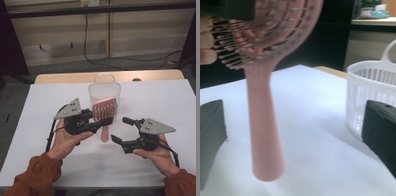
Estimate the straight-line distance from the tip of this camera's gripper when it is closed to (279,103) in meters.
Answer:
0.270

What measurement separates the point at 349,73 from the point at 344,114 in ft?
0.333

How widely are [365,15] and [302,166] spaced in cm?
200.3

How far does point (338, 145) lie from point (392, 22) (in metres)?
1.341

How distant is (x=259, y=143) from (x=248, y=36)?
7.6 centimetres

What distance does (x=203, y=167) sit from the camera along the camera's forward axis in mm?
72

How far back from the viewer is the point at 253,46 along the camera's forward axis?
0.346 ft

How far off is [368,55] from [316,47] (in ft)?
1.653

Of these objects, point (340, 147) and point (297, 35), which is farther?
point (340, 147)

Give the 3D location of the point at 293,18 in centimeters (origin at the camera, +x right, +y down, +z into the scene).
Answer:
(-0.3, -4.4, 9.7)

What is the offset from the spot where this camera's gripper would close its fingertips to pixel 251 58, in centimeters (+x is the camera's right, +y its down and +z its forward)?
(-2.5, -3.3, -0.5)

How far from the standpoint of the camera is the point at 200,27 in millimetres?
142

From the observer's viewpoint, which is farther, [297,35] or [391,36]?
[391,36]

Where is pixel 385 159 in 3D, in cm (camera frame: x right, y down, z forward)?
(3.8, 2.7, 8.3)

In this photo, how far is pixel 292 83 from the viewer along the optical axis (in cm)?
48.1

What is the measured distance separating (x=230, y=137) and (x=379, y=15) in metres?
1.849

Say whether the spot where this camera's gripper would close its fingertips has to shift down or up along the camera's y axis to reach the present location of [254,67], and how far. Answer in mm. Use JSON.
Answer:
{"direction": "up", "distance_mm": 28}

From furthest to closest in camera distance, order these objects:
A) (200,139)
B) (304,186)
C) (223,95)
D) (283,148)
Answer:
(223,95), (283,148), (304,186), (200,139)

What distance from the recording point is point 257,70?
11.1 cm

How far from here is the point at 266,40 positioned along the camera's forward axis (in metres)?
0.103

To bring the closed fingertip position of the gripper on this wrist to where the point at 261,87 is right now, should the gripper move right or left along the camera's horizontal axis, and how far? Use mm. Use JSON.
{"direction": "left", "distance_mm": 20}

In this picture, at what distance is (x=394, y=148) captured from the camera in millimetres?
77

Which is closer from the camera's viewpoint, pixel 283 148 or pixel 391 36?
pixel 283 148

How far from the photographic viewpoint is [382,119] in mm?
83

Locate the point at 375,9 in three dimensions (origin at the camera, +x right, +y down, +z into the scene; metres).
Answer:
(0.720, -0.838, 1.762)

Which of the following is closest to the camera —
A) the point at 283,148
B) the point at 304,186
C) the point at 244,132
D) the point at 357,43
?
the point at 304,186

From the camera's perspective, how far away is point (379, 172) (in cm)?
22.3
